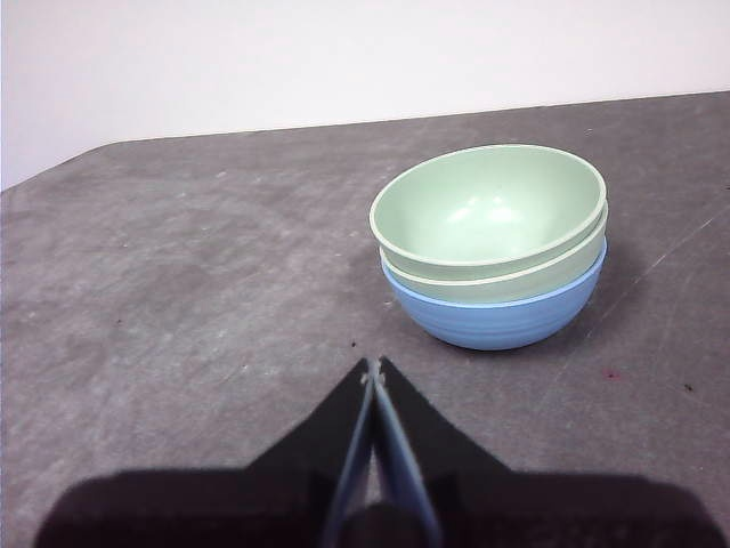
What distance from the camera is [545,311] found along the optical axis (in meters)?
0.272

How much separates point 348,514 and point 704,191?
1.485 ft

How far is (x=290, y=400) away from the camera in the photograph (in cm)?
31.1

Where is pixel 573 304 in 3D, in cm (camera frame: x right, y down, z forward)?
(10.8, 1.7, 27.9)

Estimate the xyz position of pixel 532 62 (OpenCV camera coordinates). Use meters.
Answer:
(0.202, -0.269, 0.662)

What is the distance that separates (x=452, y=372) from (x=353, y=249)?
0.605 feet

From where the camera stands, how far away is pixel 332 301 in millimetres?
394

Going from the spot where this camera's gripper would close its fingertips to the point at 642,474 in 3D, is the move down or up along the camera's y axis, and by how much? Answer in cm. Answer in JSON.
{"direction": "down", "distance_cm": 6.4}

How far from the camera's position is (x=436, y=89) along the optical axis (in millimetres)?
722

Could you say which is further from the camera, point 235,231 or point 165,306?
point 235,231

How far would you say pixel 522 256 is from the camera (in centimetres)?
25.2

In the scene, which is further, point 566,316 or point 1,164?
point 1,164

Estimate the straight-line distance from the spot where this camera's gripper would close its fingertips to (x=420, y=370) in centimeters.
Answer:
18.6

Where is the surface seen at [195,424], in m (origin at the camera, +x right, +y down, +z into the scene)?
(-0.107, 0.091, 0.309)

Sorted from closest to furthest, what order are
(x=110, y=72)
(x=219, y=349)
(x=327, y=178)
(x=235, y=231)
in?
(x=219, y=349), (x=235, y=231), (x=327, y=178), (x=110, y=72)

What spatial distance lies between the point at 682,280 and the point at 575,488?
1.106 feet

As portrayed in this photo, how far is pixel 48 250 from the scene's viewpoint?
583mm

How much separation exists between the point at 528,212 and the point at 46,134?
98.4cm

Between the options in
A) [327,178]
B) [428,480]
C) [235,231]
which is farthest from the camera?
[327,178]

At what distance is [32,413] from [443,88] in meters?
0.607

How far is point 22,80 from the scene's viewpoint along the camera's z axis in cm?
91.9

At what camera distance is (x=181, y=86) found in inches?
33.22

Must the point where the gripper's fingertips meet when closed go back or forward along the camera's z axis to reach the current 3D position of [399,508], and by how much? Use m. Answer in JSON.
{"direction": "back", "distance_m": 0.041}

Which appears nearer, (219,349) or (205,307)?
(219,349)

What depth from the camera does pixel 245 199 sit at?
1.998ft

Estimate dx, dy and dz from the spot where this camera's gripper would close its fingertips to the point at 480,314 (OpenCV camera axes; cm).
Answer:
(5.6, -0.4, 13.7)

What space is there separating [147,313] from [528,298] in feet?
1.025
